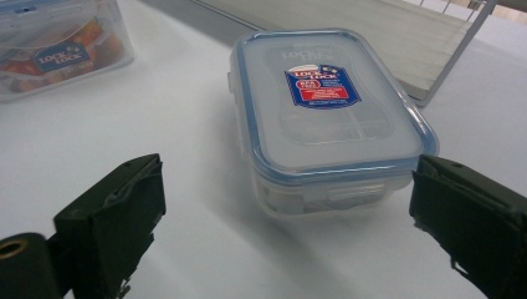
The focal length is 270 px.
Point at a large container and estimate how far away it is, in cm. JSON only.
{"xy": [55, 42], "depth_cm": 19.6}
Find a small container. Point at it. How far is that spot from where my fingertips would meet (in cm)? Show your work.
Where the fingertips would meet: pixel (284, 165), depth ≈ 11.2 cm
Small container: pixel (329, 118), depth ≈ 13.8 cm
Forward = object depth − fingertip depth = 13.8 − 11.2 = 2.6 cm
Right of the fingertips ≈ 2.5 cm
Down from the fingertips ≈ -2.2 cm
Total distance = √(forward² + right² + down²) = √(2.6² + 2.5² + (-2.2)²) = 4.2 cm
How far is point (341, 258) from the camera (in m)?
0.14
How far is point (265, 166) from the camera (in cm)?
12.1
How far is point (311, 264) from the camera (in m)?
0.14
